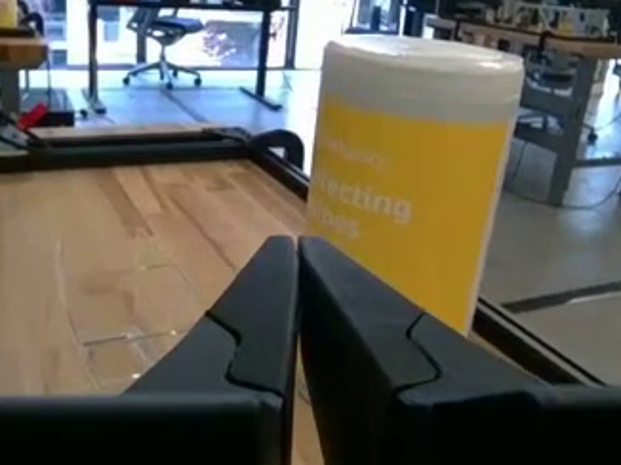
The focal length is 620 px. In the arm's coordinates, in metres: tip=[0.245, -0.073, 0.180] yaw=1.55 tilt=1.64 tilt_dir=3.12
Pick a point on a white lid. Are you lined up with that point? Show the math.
White lid: at (400, 75)
Going straight down, the gripper lands: below the picture
Gap right in the picture ≈ 0.062 m
Gap up in the picture ≈ 0.199 m
Picture right, in the arm's axes = (cos(yaw), sin(yaw)) = (cos(1.55), sin(1.55)) = (0.021, 1.000)
Picture up, in the arm's axes = (-sin(yaw), cos(yaw)) = (-1.000, 0.021)
Move = gap right × picture right + gap up × picture up = 0.062 × (0.021, 1.000) + 0.199 × (-1.000, 0.021) = (-0.198, 0.066) m
New position = tip + move = (0.245, -0.073) + (-0.198, 0.066) = (0.047, -0.007) m
Length of the move = √((-0.198)² + 0.066²) = 0.209 m
Lined up (within 0.02 m)? 0.209 ≥ 0.02, so no
